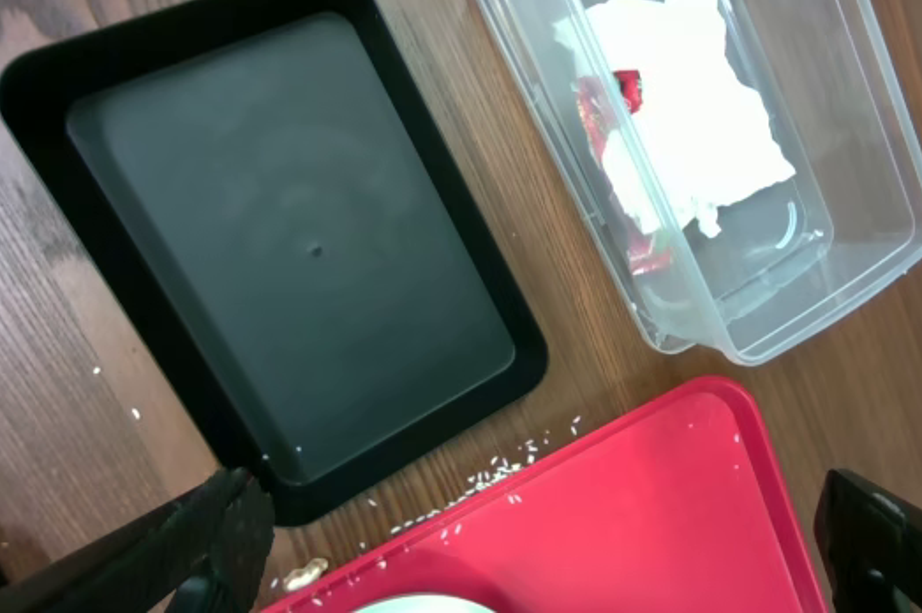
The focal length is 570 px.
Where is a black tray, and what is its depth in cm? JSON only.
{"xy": [223, 129], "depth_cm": 32.8}
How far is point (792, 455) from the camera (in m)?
0.463
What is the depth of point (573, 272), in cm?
40.0
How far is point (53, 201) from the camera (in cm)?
29.4
